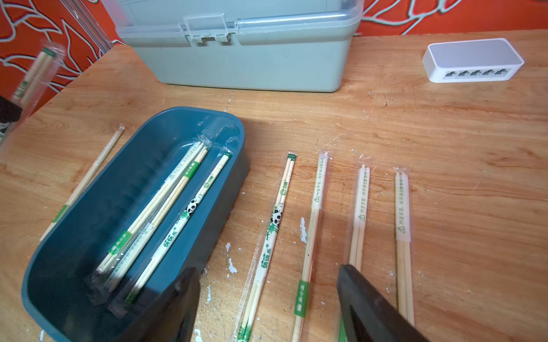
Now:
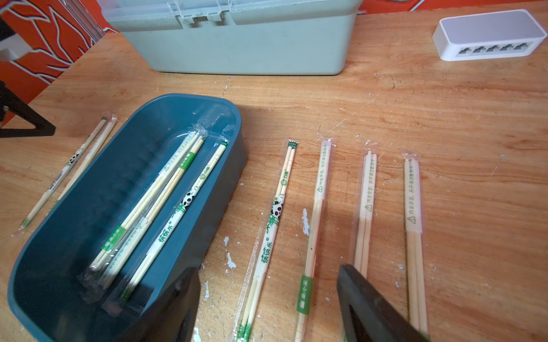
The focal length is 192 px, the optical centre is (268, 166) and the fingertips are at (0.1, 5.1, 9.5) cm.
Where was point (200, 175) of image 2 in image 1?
[204, 183]
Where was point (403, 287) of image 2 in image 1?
[393, 292]
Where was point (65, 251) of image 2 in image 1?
[73, 254]
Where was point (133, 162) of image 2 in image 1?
[139, 169]
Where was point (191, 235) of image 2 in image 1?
[197, 240]
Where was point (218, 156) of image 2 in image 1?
[221, 166]
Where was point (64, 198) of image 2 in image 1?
[76, 203]
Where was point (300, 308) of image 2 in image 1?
[297, 311]
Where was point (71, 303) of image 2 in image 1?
[79, 304]
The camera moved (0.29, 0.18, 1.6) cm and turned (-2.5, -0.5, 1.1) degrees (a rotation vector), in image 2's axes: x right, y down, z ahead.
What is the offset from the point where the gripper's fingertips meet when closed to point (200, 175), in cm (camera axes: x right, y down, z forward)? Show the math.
Match in image 1: (204, 183)
Lens distortion: small
Without the rotation = (204, 183) rotated by (2.5, 0.5, -1.1) degrees = (206, 176)
Shift in x = 206 - 200 = 6 px, too small to triangulate
Depth by eye: about 26.3 cm
Right of the camera = (x - centre x) * depth / focal length = (200 - 268) * 26.3 / 192 = -9.3 cm
Down from the camera = (y - centre y) * depth / focal length = (175 - 166) * 26.3 / 192 = 1.2 cm
Offset = (right, down, depth) - fingertips = (-9.3, 1.2, 26.3) - (0.1, 5.1, 9.5) = (-9.4, -3.9, 16.8) cm
Is that point where the fingertips would close? no
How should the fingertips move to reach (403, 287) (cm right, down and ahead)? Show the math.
Match in image 1: (393, 292)
Lens distortion: small
Without the rotation = (393, 292) rotated by (2.5, 0.5, -1.1) degrees = (394, 279)
Shift in x = 394 - 403 = -9 px, too small to triangulate
Depth by eye: about 16.7 cm
Right of the camera: about 11.8 cm
Down from the camera: about 9.8 cm
Offset = (right, down, depth) - fingertips = (11.8, 9.8, 16.7) - (0.1, 5.1, 9.5) = (11.7, 4.7, 7.2) cm
Is that point where the fingertips would close? no
